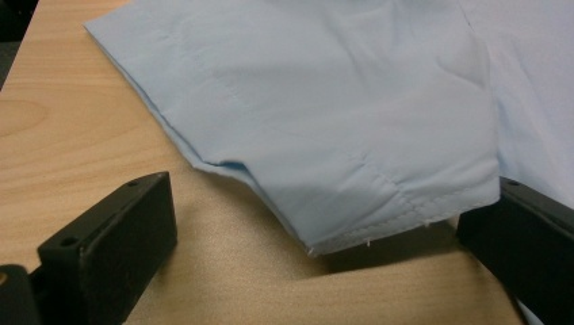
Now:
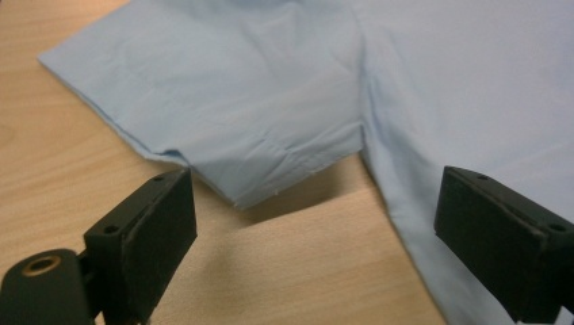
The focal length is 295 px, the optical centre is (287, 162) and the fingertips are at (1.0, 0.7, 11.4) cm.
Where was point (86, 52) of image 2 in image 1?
[139, 25]
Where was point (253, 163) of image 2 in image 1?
[350, 197]
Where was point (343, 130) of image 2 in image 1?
[477, 169]
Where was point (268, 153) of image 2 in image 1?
[372, 186]
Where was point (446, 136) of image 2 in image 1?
out of view
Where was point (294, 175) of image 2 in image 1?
[400, 222]
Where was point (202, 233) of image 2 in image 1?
[255, 278]
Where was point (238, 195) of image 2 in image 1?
[318, 239]
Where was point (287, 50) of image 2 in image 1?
[381, 51]
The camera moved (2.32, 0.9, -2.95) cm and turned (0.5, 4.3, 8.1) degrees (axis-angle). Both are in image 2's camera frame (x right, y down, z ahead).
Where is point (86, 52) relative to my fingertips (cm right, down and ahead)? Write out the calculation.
Match in image 1: (139, 25)
Lens distortion: small
Without the rotation = (139, 25) rotated by (-0.5, -4.3, -8.1) degrees = (92, 47)
Disparity in x = 92 - 86 = 6 px, too small to triangulate
Depth by eye ≈ 16.8 cm
Right of the camera = (x - centre x) × depth / focal length = (86 - 287) × 16.8 / 295 = -11.4 cm
Down from the camera = (y - centre y) × depth / focal length = (52 - 162) × 16.8 / 295 = -6.3 cm
From the fingertips = (right, down, depth) - fingertips = (-11.4, -6.3, 16.8) - (1.0, 0.7, 11.4) = (-12.4, -7.0, 5.4) cm
Would closing now pinch that exact spot? no
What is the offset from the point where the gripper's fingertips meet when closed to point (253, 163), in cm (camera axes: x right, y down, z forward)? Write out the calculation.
Match in image 1: (350, 197)
Lens distortion: small
Without the rotation = (350, 197) rotated by (-0.5, -4.3, -8.1) degrees = (332, 192)
Disparity in x = 332 - 253 = 79 px
Pixels from centre = 332 - 287 = 45 px
Depth = (focal length × move right - pixels from centre × move ahead) / disparity = (295 × 2.32 - 45 × (-2.95)) / 79 = (684.4 - (-132.75)) / 79 = 817.15 / 79 = 10.3 cm
Right of the camera = (x - centre x) × depth / focal length = (253 - 287) × 10.3 / 295 = -1.2 cm
Down from the camera = (y - centre y) × depth / focal length = (163 - 162) × 10.3 / 295 = 0.0 cm
From the fingertips = (right, down, depth) - fingertips = (-1.2, 0.0, 10.3) - (1.0, 0.7, 11.4) = (-2.2, -0.7, -1.1) cm
Would closing now pinch that exact spot? maybe
